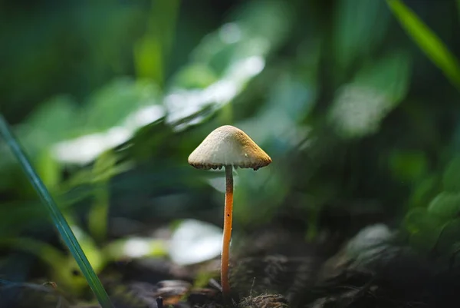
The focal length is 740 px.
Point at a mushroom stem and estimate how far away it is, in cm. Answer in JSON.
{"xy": [227, 230], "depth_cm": 22.9}
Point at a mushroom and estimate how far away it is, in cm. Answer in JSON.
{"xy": [228, 157], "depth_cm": 21.4}
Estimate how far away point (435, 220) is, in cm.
24.2
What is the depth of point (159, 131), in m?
0.323
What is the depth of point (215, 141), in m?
0.219
